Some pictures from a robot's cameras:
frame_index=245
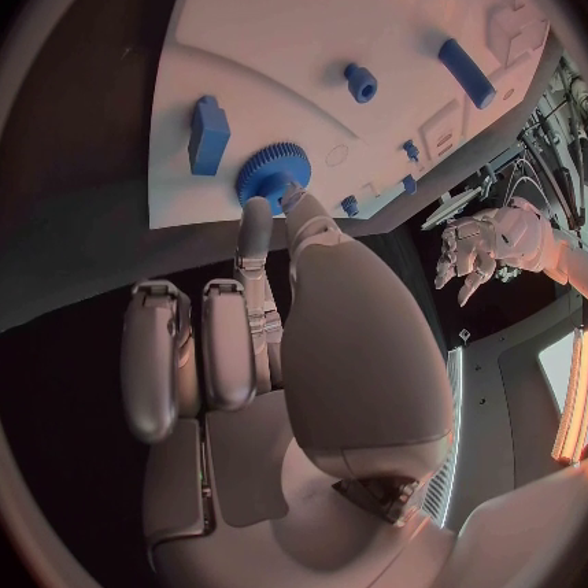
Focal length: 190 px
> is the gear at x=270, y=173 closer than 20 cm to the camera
yes
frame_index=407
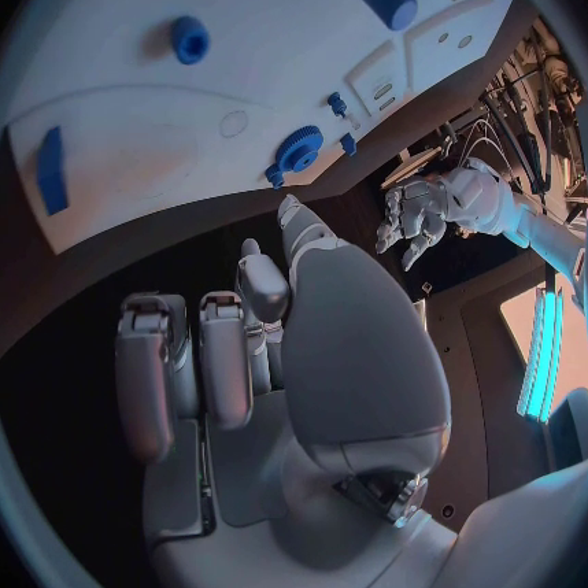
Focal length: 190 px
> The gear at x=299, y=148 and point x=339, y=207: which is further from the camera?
point x=339, y=207
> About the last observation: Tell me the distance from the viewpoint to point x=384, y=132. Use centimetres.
28.5
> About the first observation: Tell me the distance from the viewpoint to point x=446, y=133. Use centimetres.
14.4
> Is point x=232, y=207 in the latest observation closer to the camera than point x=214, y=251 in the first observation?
no
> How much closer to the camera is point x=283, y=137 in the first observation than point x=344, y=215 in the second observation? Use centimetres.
123.6
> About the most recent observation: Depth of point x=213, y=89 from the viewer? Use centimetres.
7.4
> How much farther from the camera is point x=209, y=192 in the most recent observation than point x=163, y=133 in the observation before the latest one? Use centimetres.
11.5
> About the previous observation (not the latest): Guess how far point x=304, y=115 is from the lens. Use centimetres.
9.3
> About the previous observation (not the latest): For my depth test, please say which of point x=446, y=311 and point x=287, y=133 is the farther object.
point x=446, y=311
